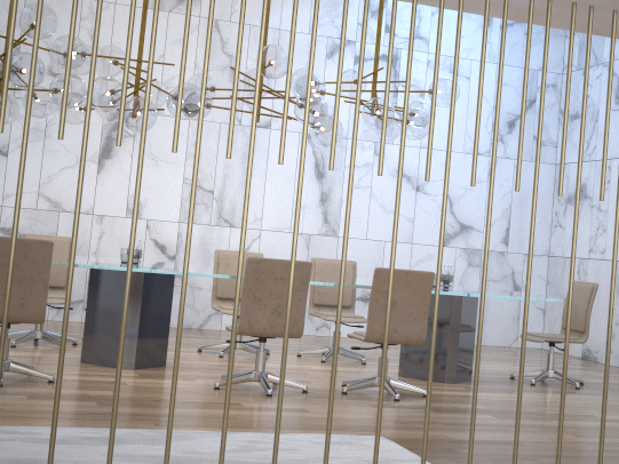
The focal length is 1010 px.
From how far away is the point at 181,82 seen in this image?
446cm

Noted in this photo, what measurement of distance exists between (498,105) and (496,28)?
8862 mm

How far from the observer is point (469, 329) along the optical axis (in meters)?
9.29

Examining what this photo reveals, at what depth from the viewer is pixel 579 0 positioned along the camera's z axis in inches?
202

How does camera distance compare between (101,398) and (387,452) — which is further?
(101,398)

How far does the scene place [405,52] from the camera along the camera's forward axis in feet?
42.6

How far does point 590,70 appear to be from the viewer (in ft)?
42.4

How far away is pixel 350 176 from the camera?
4684 millimetres

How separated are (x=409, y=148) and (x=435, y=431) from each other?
6930 mm

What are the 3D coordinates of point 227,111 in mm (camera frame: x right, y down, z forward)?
(-998, -1472, 12365)

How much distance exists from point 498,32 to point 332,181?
3081 mm

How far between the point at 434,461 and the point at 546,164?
865cm

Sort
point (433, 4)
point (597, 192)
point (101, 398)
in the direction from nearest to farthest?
point (433, 4), point (101, 398), point (597, 192)

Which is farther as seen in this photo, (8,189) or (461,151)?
(461,151)

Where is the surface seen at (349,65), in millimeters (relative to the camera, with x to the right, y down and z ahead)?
(510, -2116, 12793)

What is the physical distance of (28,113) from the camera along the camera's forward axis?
4.29 meters

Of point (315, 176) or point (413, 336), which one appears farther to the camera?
point (315, 176)

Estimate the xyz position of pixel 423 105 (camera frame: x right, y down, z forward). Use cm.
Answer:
(108, -119, 947)

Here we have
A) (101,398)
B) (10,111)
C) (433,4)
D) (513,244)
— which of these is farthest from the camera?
(513,244)

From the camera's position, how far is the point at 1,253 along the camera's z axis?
6.99m

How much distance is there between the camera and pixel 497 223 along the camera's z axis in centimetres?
1338

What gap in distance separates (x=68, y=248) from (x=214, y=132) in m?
3.12

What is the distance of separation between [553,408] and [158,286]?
3.34m
